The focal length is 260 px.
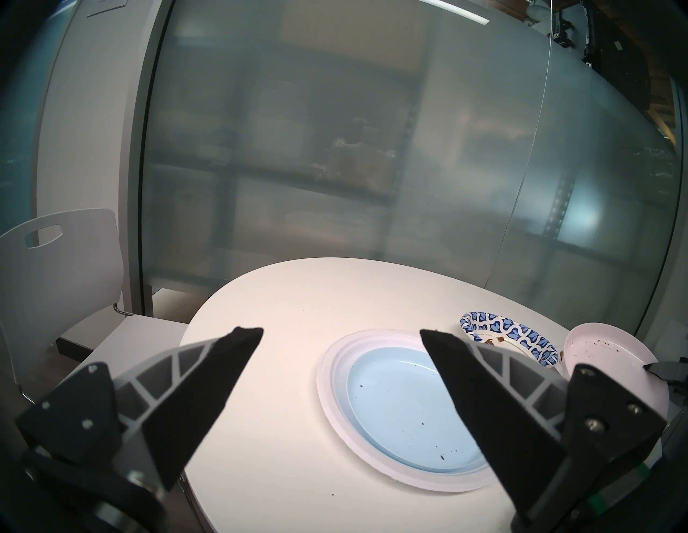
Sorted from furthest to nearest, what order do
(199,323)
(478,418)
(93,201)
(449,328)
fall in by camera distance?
(93,201) → (449,328) → (199,323) → (478,418)

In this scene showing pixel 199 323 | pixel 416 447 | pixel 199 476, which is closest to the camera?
pixel 199 476

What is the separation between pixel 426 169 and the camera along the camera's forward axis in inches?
34.57

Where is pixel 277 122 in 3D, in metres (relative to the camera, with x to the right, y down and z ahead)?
(-0.210, -0.459, 0.805)

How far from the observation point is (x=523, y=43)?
73.5cm

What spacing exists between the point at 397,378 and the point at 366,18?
3.304ft

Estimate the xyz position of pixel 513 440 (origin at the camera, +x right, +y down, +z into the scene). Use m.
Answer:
(0.045, 0.046, 0.059)

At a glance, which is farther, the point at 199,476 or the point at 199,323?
the point at 199,323

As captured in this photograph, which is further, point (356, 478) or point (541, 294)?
point (541, 294)

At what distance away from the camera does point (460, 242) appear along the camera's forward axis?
0.971 meters

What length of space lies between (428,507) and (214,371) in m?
0.239

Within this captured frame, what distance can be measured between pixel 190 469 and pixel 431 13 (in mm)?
1205

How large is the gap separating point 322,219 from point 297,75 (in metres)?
0.467

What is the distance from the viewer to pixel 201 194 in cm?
86.3

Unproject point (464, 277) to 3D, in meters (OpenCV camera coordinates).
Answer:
(0.486, 0.051, 1.020)

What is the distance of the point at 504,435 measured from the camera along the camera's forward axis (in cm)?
6.2

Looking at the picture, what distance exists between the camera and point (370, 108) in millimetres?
807

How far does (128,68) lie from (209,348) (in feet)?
3.493

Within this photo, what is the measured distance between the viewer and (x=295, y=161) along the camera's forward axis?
848 millimetres

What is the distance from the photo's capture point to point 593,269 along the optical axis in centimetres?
105.1

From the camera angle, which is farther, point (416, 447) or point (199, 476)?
point (416, 447)

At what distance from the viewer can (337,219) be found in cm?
92.1

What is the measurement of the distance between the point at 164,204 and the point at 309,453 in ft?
3.147
